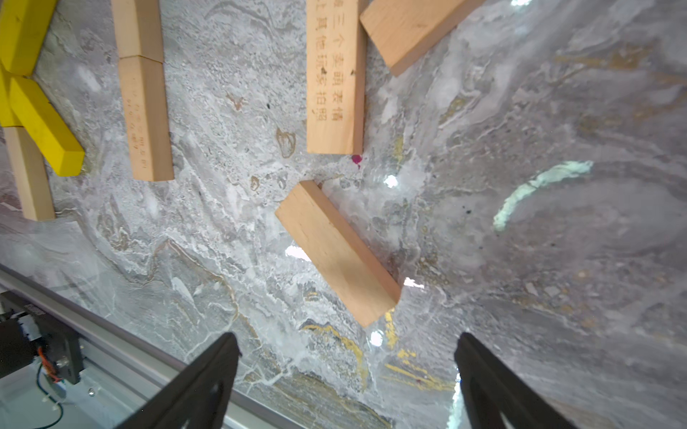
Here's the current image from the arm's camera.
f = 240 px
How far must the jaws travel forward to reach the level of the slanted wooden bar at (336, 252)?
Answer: 1.5 inches
